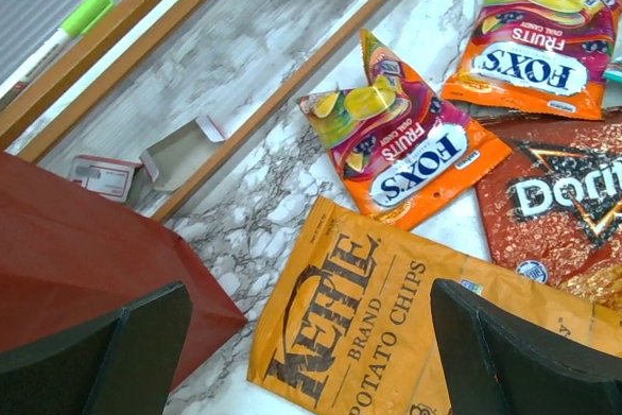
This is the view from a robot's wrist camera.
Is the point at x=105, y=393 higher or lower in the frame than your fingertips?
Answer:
lower
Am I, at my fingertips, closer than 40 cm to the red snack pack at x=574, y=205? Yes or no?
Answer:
yes
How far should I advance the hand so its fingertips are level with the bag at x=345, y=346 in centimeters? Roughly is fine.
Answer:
7 cm
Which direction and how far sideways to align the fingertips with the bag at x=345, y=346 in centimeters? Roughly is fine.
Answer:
right 2 cm
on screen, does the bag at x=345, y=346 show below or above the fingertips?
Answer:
below
